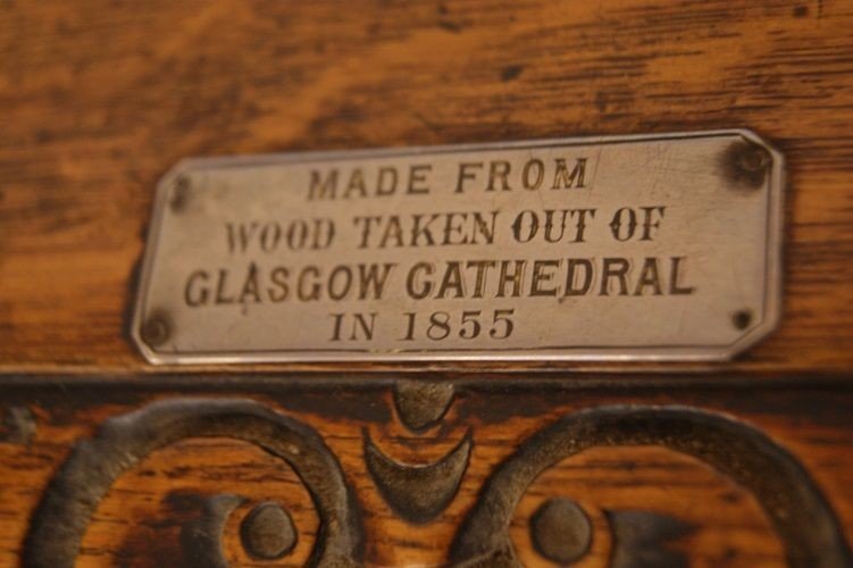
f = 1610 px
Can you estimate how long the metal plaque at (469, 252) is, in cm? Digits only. 7.8
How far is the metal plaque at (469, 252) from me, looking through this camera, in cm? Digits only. 19.9
